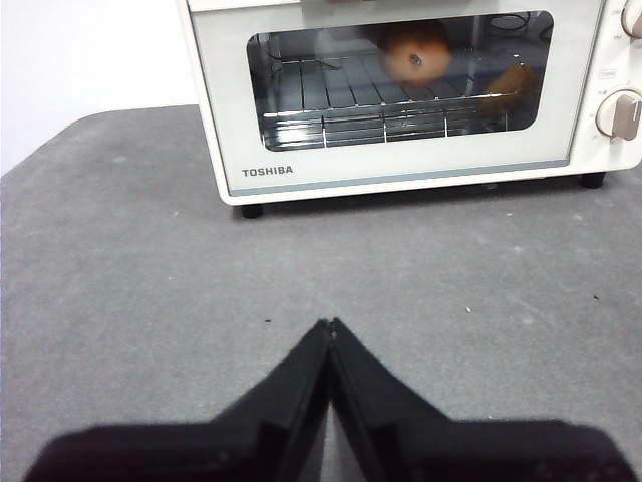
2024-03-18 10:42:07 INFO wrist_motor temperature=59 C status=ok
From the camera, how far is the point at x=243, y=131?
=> approx. 355 millimeters
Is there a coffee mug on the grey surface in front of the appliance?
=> No, there's no mug.
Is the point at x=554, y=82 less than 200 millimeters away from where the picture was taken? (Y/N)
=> N
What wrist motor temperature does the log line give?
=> The log line gives a wrist motor temperature of 59 C.
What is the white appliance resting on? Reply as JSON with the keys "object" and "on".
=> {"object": "white toaster oven", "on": "grey surface"}
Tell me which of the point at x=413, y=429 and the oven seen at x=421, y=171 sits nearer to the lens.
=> the point at x=413, y=429
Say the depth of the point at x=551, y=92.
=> approx. 355 millimeters
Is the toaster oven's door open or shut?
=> The toaster oven's door is shut.
